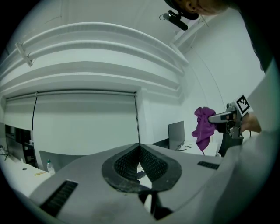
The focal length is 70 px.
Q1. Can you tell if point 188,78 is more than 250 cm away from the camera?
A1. No

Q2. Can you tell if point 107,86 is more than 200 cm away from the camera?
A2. No

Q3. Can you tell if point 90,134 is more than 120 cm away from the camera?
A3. No

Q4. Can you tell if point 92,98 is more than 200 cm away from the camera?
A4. No

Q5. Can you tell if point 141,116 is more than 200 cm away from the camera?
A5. No

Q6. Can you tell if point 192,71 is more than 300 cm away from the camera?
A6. No

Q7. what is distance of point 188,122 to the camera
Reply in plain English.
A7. About 120.9 cm from the camera.

